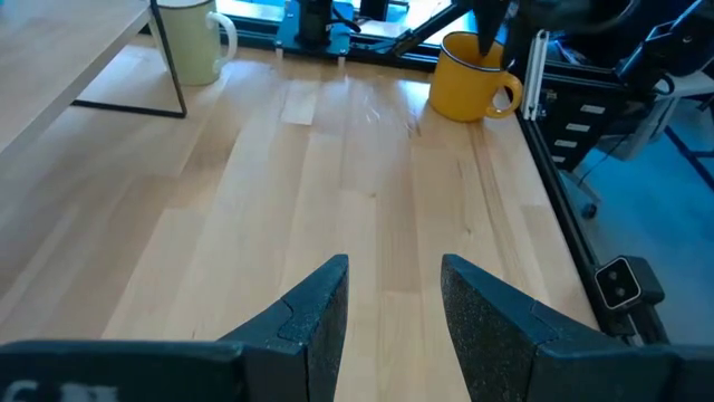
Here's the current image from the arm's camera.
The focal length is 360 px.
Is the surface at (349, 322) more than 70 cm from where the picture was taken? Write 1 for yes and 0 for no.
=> 0
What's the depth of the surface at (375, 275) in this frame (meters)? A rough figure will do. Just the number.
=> 0.38
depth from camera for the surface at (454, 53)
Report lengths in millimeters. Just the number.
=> 568
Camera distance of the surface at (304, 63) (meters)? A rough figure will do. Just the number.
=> 0.63
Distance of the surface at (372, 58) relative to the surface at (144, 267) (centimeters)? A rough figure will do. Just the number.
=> 50
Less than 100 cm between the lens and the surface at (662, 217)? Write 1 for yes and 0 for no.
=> 0
